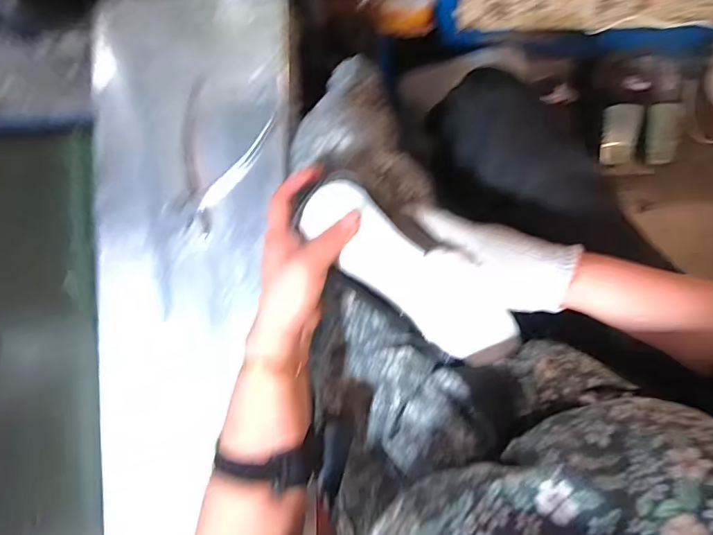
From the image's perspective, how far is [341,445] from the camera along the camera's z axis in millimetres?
416

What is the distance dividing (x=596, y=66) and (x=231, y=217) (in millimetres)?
1040

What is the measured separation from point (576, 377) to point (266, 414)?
0.827 feet

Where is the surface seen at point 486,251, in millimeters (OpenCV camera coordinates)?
(113, -13, 389)

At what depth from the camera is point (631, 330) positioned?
34.4 cm

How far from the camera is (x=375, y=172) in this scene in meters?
0.488

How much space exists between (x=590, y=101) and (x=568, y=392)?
1103mm

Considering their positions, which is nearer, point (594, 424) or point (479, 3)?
point (594, 424)

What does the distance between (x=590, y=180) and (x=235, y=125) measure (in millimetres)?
399

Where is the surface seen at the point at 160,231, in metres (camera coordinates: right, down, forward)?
(-0.223, -0.042, 0.554)

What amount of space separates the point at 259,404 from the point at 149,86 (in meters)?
0.385

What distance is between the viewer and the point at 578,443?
10.36 inches

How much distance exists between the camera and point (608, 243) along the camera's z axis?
46.2cm

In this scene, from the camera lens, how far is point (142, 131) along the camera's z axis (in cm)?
54.8

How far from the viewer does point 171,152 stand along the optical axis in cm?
54.5

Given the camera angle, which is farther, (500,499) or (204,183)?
(204,183)

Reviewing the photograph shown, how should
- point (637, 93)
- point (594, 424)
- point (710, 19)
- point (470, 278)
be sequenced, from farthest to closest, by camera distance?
point (637, 93)
point (710, 19)
point (470, 278)
point (594, 424)

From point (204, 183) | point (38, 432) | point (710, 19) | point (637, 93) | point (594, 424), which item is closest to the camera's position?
point (594, 424)

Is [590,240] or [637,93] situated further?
[637,93]

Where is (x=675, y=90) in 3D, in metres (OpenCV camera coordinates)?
(0.840, -0.466, 1.131)

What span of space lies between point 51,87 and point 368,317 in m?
0.493

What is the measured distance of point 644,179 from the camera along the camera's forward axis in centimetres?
116.0

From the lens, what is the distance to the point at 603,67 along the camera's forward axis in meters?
1.110
